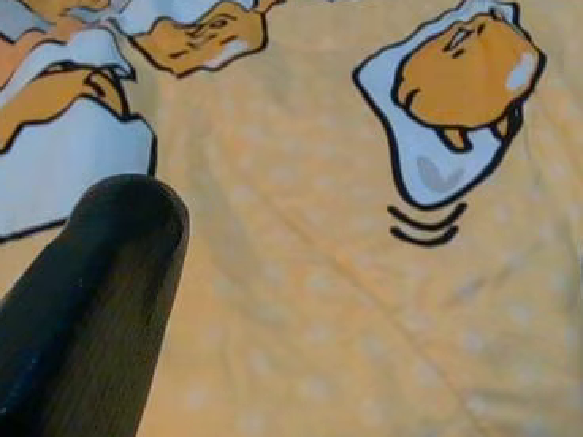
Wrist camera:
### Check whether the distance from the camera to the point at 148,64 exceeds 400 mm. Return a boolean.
True

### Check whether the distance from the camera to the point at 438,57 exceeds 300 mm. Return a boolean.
True

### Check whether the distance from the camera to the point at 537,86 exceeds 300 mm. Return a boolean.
True

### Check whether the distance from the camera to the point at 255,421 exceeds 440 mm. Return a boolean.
False

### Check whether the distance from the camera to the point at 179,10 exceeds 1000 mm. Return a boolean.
False

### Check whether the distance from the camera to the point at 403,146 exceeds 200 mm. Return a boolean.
True

